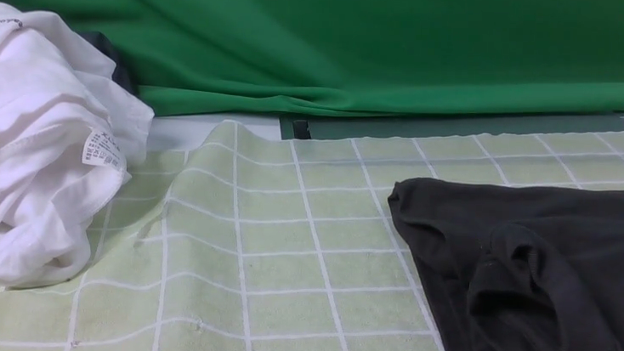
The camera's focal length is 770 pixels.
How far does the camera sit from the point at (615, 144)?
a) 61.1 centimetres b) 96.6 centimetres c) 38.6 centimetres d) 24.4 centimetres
a)

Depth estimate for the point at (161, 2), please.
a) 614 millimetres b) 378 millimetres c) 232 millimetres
a)

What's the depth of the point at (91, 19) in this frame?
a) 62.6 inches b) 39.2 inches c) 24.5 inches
c)

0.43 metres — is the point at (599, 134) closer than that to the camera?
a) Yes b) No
b)

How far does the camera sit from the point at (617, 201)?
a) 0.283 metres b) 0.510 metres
b)

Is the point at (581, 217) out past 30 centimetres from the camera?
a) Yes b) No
a)

